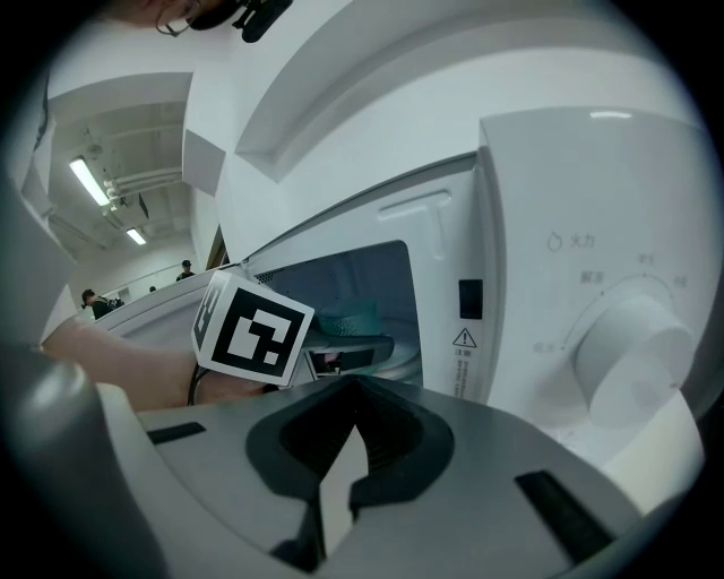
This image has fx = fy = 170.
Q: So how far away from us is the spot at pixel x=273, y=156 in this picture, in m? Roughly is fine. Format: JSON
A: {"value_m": 0.54}
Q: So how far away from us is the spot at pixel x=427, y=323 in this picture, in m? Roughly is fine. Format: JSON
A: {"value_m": 0.10}
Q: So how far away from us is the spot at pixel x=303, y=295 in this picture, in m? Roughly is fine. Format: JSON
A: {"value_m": 0.36}
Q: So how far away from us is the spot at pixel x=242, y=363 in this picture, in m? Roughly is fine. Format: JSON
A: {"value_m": 0.09}
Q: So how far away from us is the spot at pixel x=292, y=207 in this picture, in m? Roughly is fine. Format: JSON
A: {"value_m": 0.58}
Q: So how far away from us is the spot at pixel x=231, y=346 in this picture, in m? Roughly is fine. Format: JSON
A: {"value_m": 0.09}
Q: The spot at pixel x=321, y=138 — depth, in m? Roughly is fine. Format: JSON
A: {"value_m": 0.39}
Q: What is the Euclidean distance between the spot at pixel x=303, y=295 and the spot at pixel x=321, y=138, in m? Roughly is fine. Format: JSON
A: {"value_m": 0.45}
